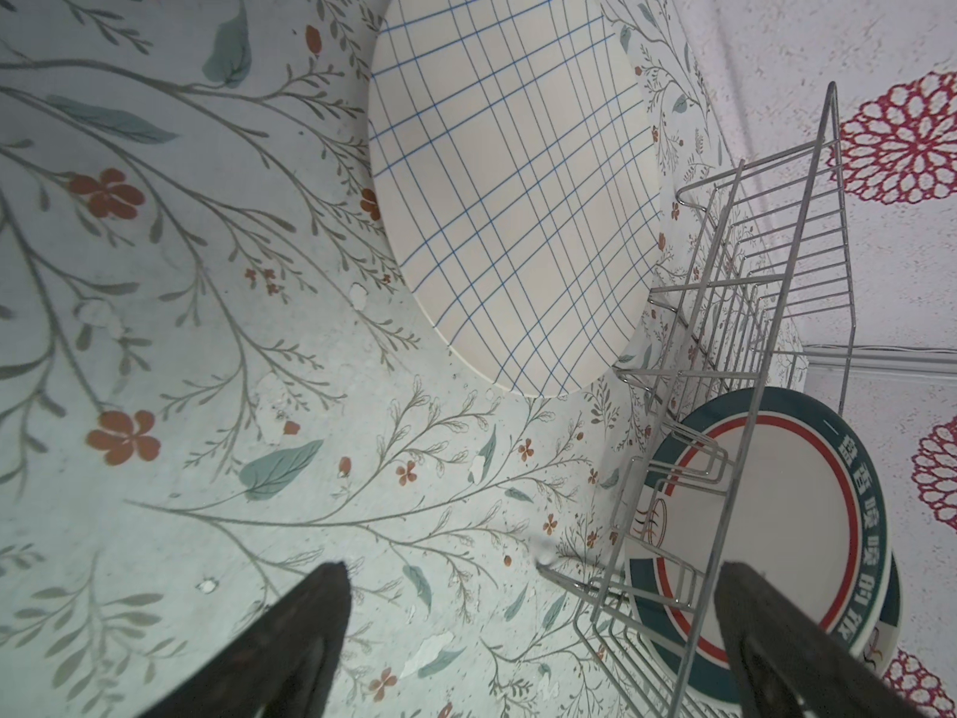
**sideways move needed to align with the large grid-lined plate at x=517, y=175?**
0.007 m to the left

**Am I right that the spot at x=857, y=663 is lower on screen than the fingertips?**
yes

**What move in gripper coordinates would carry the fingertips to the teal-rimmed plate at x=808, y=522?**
0.193 m to the right / 0.131 m down / 0.135 m forward

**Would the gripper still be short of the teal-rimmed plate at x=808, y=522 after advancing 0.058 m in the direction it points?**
yes

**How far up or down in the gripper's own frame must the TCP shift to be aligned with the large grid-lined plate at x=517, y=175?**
0.070 m up

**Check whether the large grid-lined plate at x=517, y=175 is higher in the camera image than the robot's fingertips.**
yes

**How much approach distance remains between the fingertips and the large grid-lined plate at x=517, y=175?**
0.205 m

